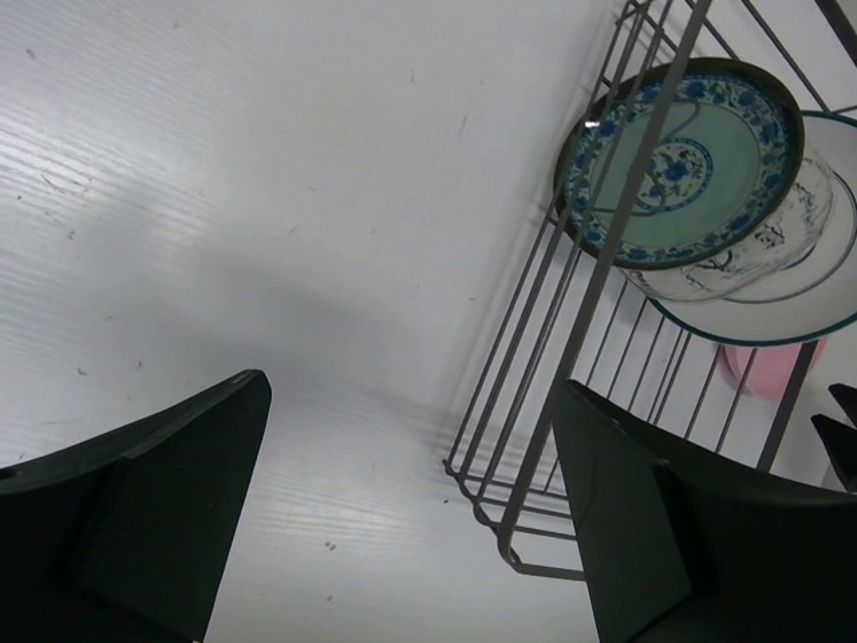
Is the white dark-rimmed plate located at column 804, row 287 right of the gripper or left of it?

Right

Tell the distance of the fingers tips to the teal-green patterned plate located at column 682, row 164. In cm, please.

About 29.0 cm

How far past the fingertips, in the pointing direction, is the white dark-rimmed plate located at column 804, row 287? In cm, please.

About 17.0 cm

